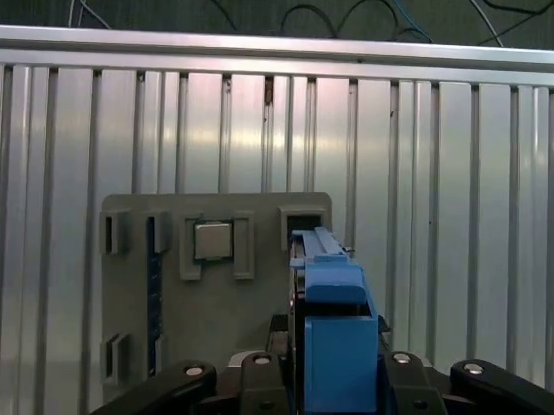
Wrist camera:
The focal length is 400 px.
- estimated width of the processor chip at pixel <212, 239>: 3.1 cm
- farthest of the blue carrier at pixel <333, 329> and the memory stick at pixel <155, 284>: The memory stick
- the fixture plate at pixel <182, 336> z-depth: 35.5 cm
